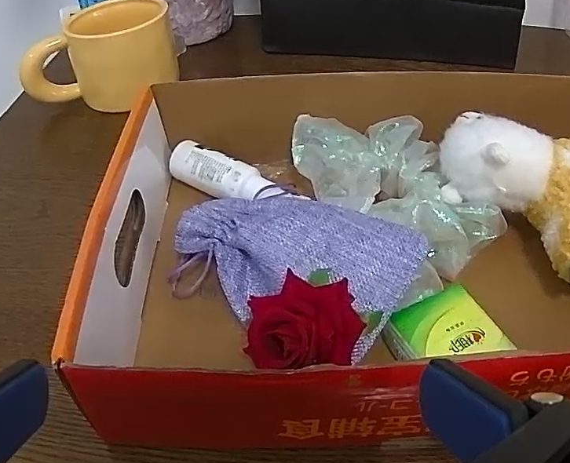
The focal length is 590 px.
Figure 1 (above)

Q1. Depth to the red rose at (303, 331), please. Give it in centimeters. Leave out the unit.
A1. 25.5

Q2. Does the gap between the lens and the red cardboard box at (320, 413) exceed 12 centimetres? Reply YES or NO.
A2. YES

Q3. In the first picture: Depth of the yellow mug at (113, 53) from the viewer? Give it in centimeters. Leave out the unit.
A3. 46.1

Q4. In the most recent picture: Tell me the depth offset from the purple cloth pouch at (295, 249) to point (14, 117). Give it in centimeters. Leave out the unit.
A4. 20.5

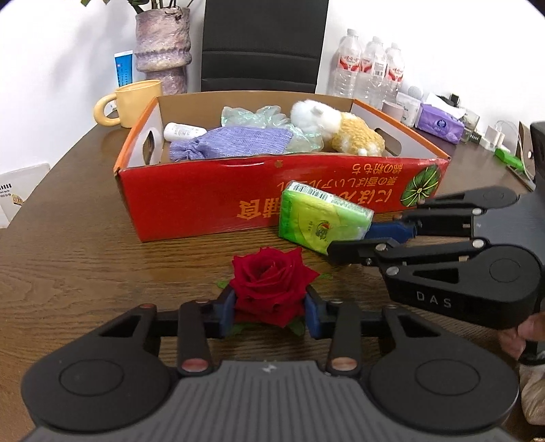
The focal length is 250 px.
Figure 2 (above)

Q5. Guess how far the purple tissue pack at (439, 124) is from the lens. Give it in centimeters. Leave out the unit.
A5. 53.4

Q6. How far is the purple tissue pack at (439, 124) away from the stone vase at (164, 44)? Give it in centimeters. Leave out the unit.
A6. 70.0

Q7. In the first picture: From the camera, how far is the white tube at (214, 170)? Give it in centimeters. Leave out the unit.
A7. 37.9

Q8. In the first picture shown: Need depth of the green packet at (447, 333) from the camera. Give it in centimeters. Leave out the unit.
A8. 28.2

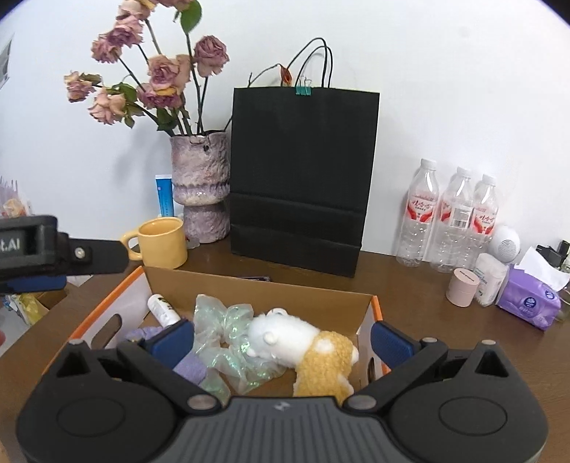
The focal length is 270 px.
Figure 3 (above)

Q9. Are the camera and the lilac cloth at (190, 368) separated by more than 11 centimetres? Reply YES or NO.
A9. YES

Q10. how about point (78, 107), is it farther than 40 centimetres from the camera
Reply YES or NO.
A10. YES

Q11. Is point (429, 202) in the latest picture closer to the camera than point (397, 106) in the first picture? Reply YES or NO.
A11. NO

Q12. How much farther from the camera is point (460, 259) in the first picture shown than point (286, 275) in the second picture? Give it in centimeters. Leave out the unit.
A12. 18.8

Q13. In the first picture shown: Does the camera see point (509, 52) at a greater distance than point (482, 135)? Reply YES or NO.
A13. YES

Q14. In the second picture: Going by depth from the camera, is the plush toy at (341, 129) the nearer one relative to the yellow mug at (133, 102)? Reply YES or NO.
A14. YES

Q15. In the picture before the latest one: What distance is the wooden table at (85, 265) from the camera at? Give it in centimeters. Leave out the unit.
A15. 17.4

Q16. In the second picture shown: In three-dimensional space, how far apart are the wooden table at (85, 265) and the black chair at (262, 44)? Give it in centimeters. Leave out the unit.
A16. 50.6

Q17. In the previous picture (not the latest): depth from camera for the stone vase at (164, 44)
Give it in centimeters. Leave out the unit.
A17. 39.3

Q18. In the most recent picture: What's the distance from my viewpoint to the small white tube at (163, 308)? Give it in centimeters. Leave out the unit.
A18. 33.9

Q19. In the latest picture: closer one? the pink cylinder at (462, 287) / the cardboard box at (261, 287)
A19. cardboard box

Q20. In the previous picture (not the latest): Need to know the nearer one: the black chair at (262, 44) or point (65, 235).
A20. point (65, 235)

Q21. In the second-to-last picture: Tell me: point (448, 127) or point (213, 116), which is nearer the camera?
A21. point (213, 116)

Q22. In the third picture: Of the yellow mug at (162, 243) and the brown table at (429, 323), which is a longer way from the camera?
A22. yellow mug

